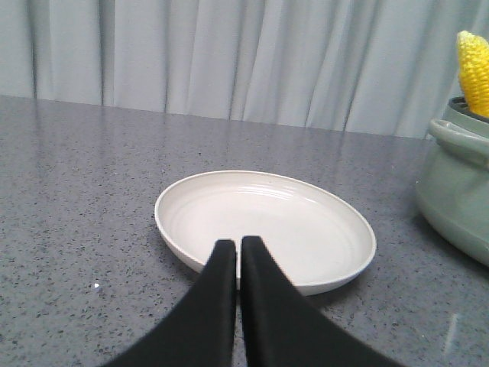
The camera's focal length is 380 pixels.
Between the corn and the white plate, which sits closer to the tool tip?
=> The white plate.
